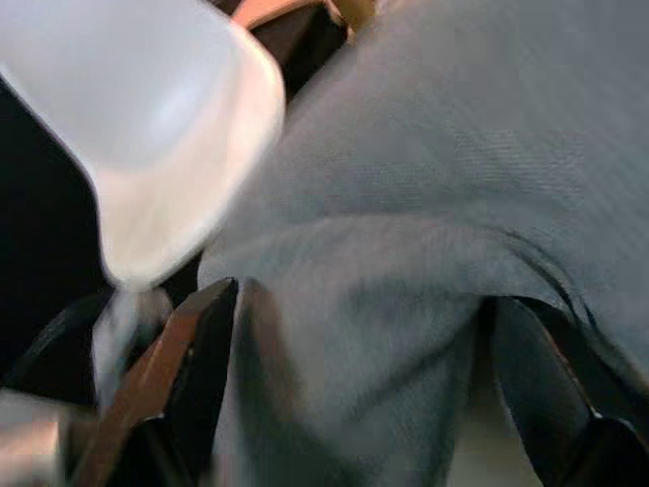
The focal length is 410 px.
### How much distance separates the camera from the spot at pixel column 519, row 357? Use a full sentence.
From the lens, the spot at pixel column 519, row 357 is about 0.088 m away.

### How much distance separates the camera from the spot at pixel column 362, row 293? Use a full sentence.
From the lens, the spot at pixel column 362, row 293 is about 0.092 m away.

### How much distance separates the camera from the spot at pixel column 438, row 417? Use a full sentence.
From the lens, the spot at pixel column 438, row 417 is about 0.093 m away.

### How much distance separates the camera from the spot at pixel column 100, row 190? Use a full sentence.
From the lens, the spot at pixel column 100, row 190 is about 0.775 m away.

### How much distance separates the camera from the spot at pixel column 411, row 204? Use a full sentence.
From the lens, the spot at pixel column 411, row 204 is about 0.115 m away.

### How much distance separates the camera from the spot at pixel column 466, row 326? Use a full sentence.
From the lens, the spot at pixel column 466, row 326 is about 0.092 m away.

